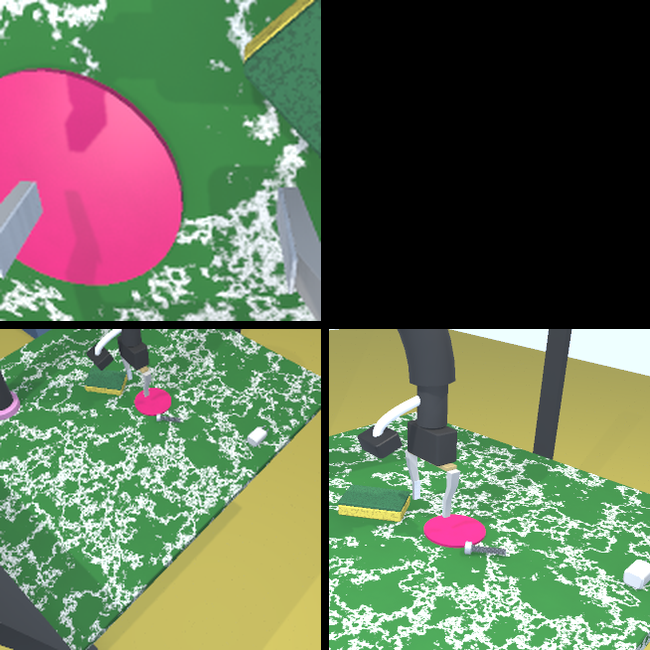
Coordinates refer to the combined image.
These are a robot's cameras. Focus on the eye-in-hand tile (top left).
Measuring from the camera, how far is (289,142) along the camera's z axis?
14.1 centimetres

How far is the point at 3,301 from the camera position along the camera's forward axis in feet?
0.701

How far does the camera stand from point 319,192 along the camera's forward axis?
148mm

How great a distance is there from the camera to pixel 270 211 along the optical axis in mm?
155
